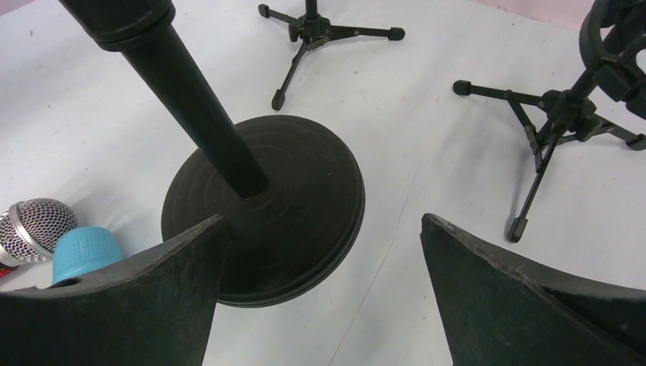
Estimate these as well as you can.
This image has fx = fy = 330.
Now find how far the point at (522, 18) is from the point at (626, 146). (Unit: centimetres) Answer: It's about 24.4cm.
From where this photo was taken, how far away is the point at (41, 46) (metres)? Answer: The depth is 0.450m.
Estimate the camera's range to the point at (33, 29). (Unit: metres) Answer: Its depth is about 0.475m.
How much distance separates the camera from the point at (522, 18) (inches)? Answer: The point at (522, 18) sits about 18.6in away.
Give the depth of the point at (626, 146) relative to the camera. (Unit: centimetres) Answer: Approximately 33.8cm.
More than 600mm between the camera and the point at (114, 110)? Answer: Nope
